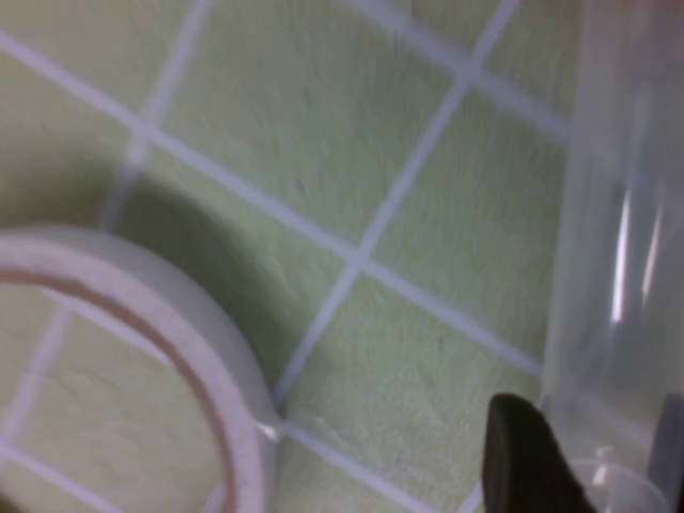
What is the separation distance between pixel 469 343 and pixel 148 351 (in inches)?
3.11

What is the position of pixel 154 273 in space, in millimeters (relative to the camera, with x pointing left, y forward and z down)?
(36, 132, 2)

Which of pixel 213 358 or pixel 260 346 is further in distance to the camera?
pixel 260 346

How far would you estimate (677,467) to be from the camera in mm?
107

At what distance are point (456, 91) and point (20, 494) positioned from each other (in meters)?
0.149

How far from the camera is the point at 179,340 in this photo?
127 millimetres

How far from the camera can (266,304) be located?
0.154 meters

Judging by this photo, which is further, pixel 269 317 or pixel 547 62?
pixel 269 317

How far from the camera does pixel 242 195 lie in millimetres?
146

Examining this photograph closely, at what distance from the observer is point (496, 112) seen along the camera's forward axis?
13.7 cm

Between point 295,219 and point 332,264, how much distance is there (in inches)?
0.55

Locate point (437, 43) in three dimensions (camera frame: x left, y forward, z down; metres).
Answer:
(-0.022, 0.134, -0.046)

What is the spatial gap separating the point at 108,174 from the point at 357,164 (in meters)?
0.056

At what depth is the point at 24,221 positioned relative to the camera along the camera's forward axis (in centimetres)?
15.1

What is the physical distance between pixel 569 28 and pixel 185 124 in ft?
0.274

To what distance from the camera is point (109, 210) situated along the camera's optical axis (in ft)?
0.488

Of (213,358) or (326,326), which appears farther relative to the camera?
(326,326)

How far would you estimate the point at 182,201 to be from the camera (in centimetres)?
14.9

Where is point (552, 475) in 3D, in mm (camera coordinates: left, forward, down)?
(-29, 86, 28)

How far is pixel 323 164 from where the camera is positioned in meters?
0.143

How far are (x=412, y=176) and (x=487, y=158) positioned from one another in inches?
0.67
